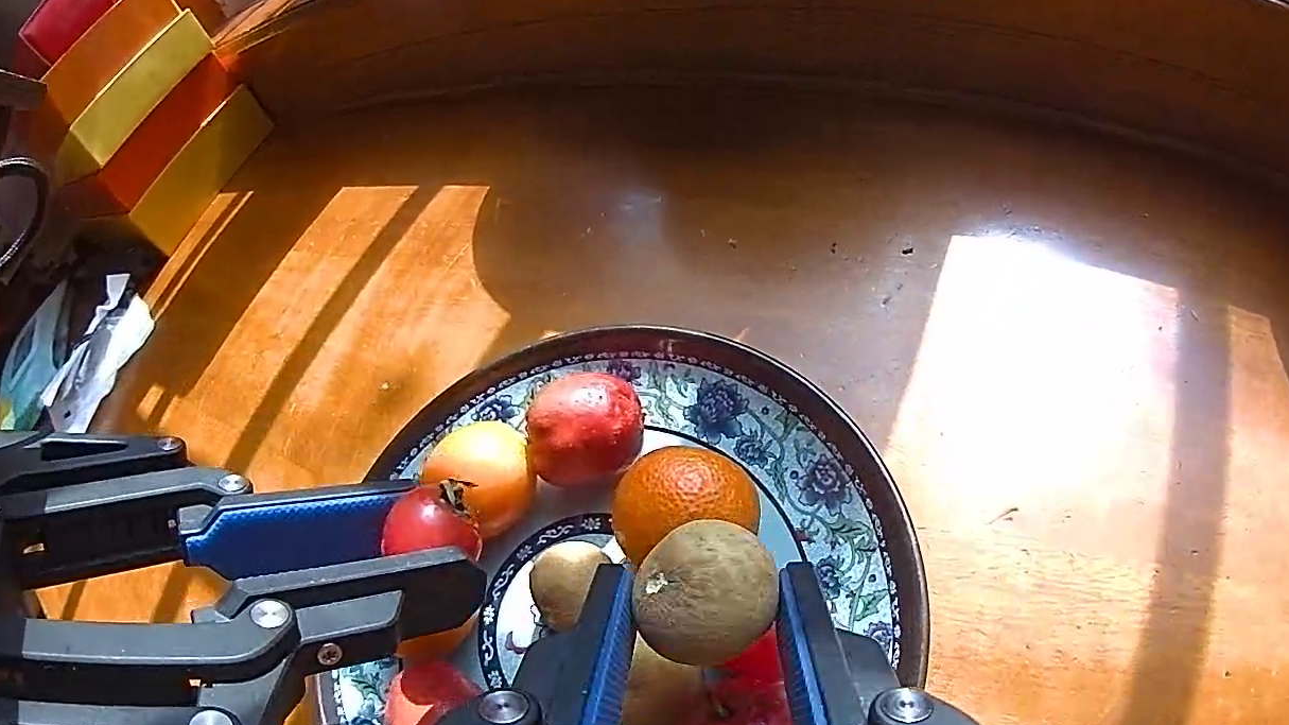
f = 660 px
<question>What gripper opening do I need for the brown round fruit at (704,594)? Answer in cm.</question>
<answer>Roughly 2.6 centimetres.</answer>
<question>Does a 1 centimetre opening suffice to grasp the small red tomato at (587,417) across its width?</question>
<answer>No.</answer>
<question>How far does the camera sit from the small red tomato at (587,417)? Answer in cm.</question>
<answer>Roughly 17.0 centimetres.</answer>
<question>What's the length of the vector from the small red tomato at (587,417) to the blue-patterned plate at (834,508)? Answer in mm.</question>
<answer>Roughly 69 millimetres.</answer>
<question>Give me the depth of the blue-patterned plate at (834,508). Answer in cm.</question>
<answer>Roughly 16.7 centimetres.</answer>
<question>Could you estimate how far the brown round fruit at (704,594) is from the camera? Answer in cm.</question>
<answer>Roughly 10.7 centimetres.</answer>
